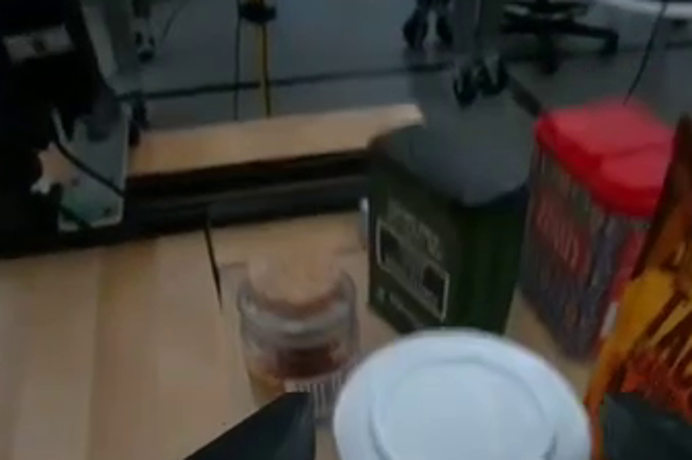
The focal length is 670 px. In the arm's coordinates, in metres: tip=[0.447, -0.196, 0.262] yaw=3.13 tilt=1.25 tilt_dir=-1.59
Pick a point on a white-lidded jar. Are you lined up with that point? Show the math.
White-lidded jar: at (456, 444)
Spot straight below the gripper: (457, 442)
Gap right in the picture ≈ 0.000 m
Gap up in the picture ≈ -0.001 m
Picture right, in the arm's axes = (cos(yaw), sin(yaw)) = (cos(3.13), sin(3.13)) = (-1.000, 0.012)
Picture up, in the arm's axes = (-sin(yaw), cos(yaw)) = (-0.012, -1.000)
Move = gap right * picture right + gap up * picture up = 0.000 * (-1.000, 0.012) + (-0.001) * (-0.012, -1.000) = (0.000, 0.001) m
Target = tip + move = (0.447, -0.196) + (0.000, 0.001) = (0.447, -0.195) m
Distance to move = sqrt(0.000^2 + 0.001^2) = 0.001 m
Lined up (within 0.02 m)? 0.001 < 0.02, so yes
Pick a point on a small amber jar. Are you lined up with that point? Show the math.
Small amber jar: at (296, 323)
Spot straight below the gripper: (457, 442)
Gap right in the picture ≈ -0.041 m
Gap up in the picture ≈ 0.087 m
Picture right, in the arm's axes = (cos(yaw), sin(yaw)) = (cos(3.13), sin(3.13)) = (-1.000, 0.012)
Picture up, in the arm's axes = (-sin(yaw), cos(yaw)) = (-0.012, -1.000)
Move = gap right * picture right + gap up * picture up = -0.041 * (-1.000, 0.012) + 0.087 * (-0.012, -1.000) = (0.040, -0.087) m
Target = tip + move = (0.447, -0.196) + (0.040, -0.087) = (0.487, -0.283) m
Distance to move = sqrt(0.040^2 + (-0.087)^2) = 0.096 m
Lined up (within 0.02 m)? 0.096 >= 0.02, so no
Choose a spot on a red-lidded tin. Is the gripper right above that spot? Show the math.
Red-lidded tin: at (596, 220)
Spot straight below the gripper: (457, 442)
Gap right in the picture ≈ 0.060 m
Gap up in the picture ≈ 0.124 m
Picture right, in the arm's axes = (cos(yaw), sin(yaw)) = (cos(3.13), sin(3.13)) = (-1.000, 0.012)
Picture up, in the arm's axes = (-sin(yaw), cos(yaw)) = (-0.012, -1.000)
Move = gap right * picture right + gap up * picture up = 0.060 * (-1.000, 0.012) + 0.124 * (-0.012, -1.000) = (-0.061, -0.123) m
Target = tip + move = (0.447, -0.196) + (-0.061, -0.123) = (0.386, -0.319) m
Distance to move = sqrt((-0.061)^2 + (-0.123)^2) = 0.137 m
Lined up (within 0.02 m)? 0.137 >= 0.02, so no
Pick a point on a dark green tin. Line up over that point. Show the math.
Dark green tin: at (440, 231)
Spot straight below the gripper: (457, 442)
Gap right in the picture ≈ 0.006 m (measured parallel to the ground, though from here the point appears left of the landing spot)
Gap up in the picture ≈ 0.118 m
Picture right, in the arm's axes = (cos(yaw), sin(yaw)) = (cos(3.13), sin(3.13)) = (-1.000, 0.012)
Picture up, in the arm's axes = (-sin(yaw), cos(yaw)) = (-0.012, -1.000)
Move = gap right * picture right + gap up * picture up = 0.006 * (-1.000, 0.012) + 0.118 * (-0.012, -1.000) = (-0.007, -0.118) m
Target = tip + move = (0.447, -0.196) + (-0.007, -0.118) = (0.440, -0.314) m
Distance to move = sqrt((-0.007)^2 + (-0.118)^2) = 0.118 m
Lined up before the move (within 0.02 m)? 0.118 >= 0.02, so no
